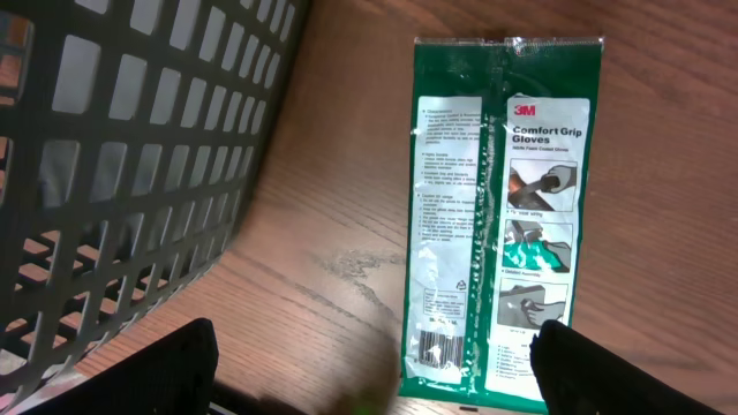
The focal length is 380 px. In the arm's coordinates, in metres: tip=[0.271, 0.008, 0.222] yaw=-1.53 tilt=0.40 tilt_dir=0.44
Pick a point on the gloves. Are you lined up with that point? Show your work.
Gloves: at (502, 219)
Going straight down, the gripper lands at: (413, 226)
Error right in the image ≈ 0.068 m
Error up in the image ≈ 0.009 m
Image right, in the arm's axes = (cos(yaw), sin(yaw)) = (cos(-1.53), sin(-1.53)) = (0.041, -0.999)
Image up, in the arm's axes = (-sin(yaw), cos(yaw)) = (0.999, 0.041)
Move = error right × image right + error up × image up = 0.068 × (0.041, -0.999) + 0.009 × (0.999, 0.041) = (0.012, -0.068) m
New position = tip + move = (0.271, 0.008) + (0.012, -0.068) = (0.283, -0.060) m
Length of the move = √(0.012² + (-0.068)²) = 0.069 m
Lined up (within 0.02 m)? 0.069 ≥ 0.02, so no
